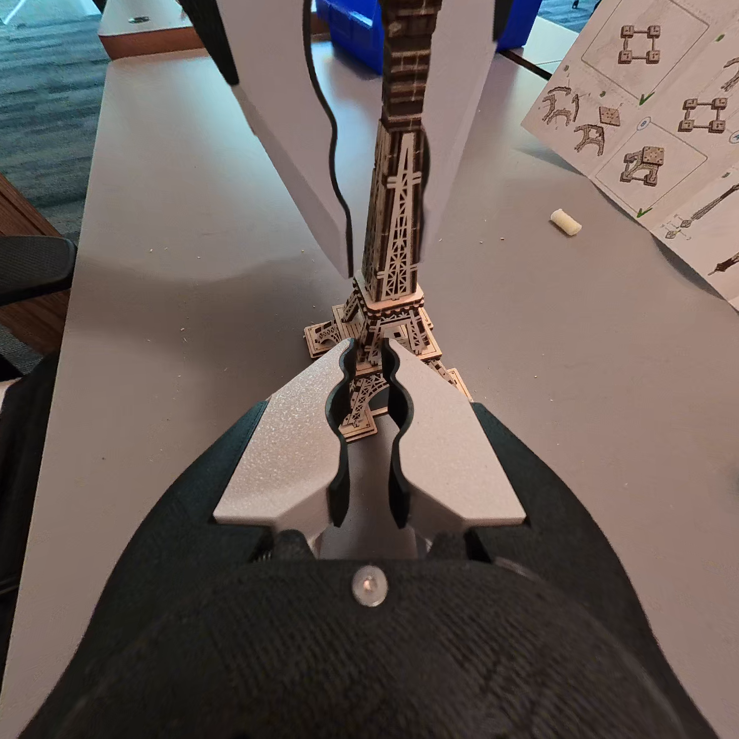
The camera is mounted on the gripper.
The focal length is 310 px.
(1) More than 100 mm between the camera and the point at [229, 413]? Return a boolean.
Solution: True
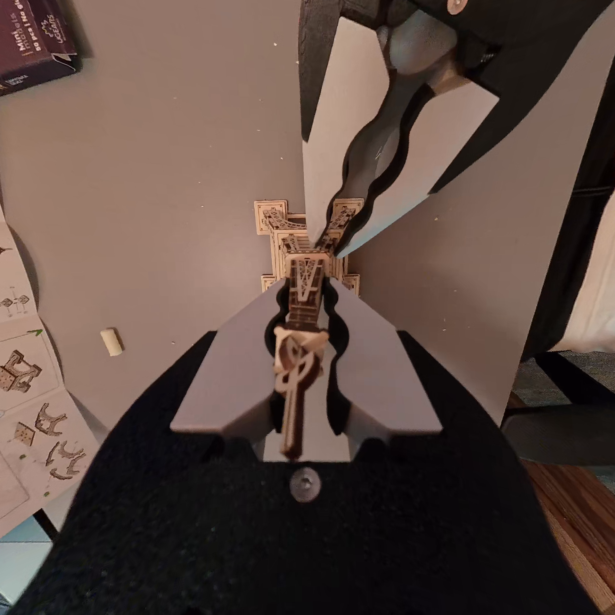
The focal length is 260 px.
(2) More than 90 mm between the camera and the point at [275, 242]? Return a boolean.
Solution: True
